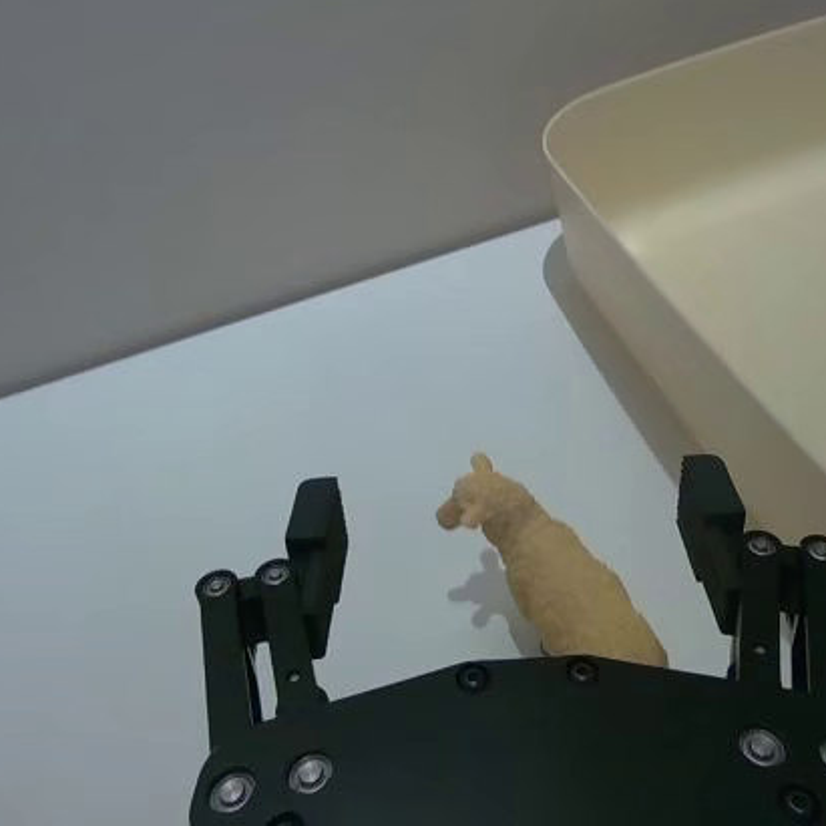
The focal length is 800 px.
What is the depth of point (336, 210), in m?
0.40
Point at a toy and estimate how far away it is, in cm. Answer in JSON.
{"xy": [565, 589], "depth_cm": 21.2}
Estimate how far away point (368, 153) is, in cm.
39.2
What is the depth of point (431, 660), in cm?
26.1
